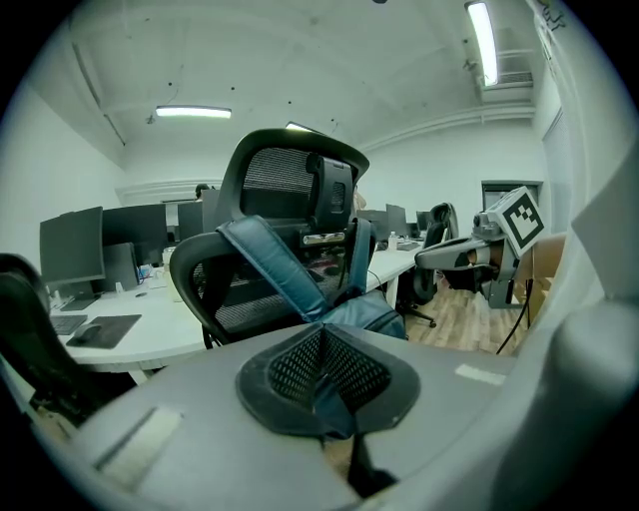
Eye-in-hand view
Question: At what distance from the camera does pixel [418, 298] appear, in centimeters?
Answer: approximately 108.9cm

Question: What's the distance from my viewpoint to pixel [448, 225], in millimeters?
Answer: approximately 890mm

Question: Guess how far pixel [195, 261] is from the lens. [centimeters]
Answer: approximately 18.1cm

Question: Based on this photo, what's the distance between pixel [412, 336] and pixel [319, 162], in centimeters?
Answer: approximately 145.8cm

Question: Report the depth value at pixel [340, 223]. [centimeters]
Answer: approximately 26.0cm

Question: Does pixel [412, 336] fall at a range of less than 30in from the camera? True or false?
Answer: false

